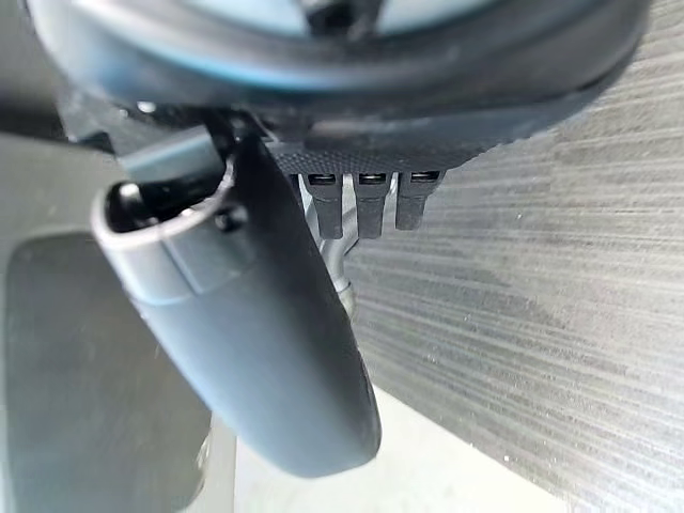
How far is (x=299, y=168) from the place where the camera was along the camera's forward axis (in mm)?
98

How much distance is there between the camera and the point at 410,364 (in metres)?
0.864

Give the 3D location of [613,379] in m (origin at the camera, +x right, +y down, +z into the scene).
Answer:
(0.447, 0.199, 0.535)

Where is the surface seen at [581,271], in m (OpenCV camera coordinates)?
(0.415, 0.019, 0.569)

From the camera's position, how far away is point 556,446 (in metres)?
0.604

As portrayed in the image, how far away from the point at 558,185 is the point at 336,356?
2.206 ft

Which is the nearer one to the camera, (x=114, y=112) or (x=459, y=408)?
(x=114, y=112)

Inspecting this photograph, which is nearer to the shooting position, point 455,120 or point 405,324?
point 455,120

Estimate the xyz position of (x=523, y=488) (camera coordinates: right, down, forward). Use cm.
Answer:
(34.1, 44.2, 62.1)

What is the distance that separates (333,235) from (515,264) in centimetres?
58.5

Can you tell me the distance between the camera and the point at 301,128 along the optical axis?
0.067 m

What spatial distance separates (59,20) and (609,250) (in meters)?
0.690

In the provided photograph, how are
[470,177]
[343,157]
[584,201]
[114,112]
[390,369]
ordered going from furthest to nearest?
[390,369] > [470,177] > [584,201] > [343,157] > [114,112]

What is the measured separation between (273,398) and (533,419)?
740 mm

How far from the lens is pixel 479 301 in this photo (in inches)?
28.11

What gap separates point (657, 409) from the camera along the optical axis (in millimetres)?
491

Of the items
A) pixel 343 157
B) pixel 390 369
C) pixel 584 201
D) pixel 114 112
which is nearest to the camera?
pixel 114 112

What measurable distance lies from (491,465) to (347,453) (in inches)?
30.19

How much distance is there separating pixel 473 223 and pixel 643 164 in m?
0.296

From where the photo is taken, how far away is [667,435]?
48.1 centimetres

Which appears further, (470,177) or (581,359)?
(470,177)

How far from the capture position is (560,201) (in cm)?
59.2

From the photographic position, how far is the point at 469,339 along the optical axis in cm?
73.4
